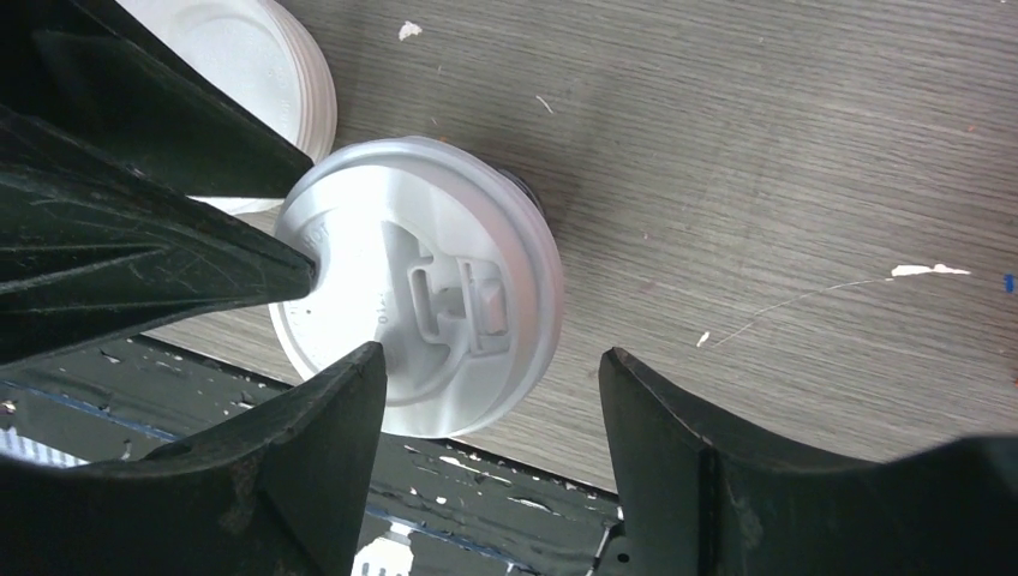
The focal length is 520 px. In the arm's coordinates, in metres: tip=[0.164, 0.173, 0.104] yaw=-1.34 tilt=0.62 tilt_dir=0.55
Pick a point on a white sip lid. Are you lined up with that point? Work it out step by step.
White sip lid: at (421, 233)
Spot straight below the gripper: (492, 357)
Gap right in the picture ≈ -0.015 m
Gap up in the picture ≈ 0.037 m
Picture right, in the arm's axes = (cos(yaw), sin(yaw)) = (cos(-1.34), sin(-1.34)) = (0.229, -0.973)
Picture up, in the arm's axes = (-sin(yaw), cos(yaw)) = (0.973, 0.229)
Move = gap right × picture right + gap up × picture up = -0.015 × (0.229, -0.973) + 0.037 × (0.973, 0.229) = (0.033, 0.023) m
Target = tip + move = (0.164, 0.173) + (0.033, 0.023) = (0.197, 0.196) m
Distance to move = √(0.033² + 0.023²) = 0.040 m
Lined up (within 0.02 m)? 0.040 ≥ 0.02, so no
